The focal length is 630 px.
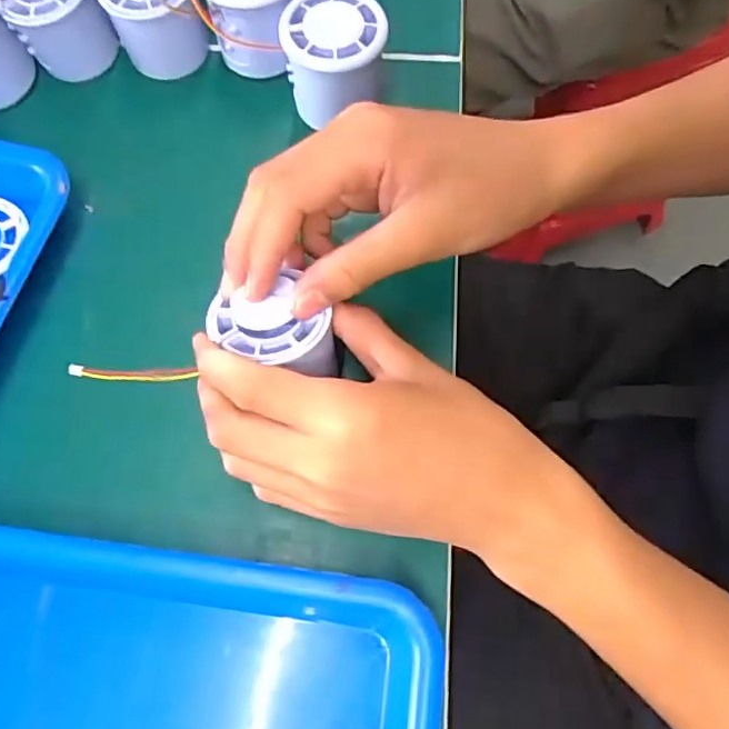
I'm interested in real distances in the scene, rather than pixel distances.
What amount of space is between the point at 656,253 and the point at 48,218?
0.468 metres

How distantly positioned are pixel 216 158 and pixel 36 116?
0.113 meters

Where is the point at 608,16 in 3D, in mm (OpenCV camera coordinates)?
(252, -361, 652)

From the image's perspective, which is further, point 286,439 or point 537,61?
point 537,61

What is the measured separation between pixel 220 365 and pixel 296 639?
0.431ft

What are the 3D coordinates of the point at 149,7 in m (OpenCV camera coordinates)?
(-0.119, -0.197, 0.341)

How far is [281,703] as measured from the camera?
0.925 ft

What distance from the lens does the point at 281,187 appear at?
0.817 feet

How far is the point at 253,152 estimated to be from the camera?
383 millimetres

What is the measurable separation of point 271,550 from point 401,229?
162 millimetres

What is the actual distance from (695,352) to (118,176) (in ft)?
1.296

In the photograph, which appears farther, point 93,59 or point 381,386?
point 93,59

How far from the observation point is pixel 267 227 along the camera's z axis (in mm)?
253

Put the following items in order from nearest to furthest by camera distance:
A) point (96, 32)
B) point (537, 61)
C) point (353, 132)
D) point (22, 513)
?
point (353, 132) → point (22, 513) → point (96, 32) → point (537, 61)

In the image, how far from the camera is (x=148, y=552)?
27.9 centimetres

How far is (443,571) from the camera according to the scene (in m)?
0.309

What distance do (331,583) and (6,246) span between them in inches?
9.97

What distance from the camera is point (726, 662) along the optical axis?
0.265m

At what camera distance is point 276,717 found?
0.280 metres

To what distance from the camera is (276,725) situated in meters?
0.279

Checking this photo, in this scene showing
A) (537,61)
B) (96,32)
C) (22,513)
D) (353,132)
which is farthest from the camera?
(537,61)

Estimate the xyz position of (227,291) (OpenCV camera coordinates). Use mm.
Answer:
(-61, -32, 279)

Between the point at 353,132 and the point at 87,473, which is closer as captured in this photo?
the point at 353,132
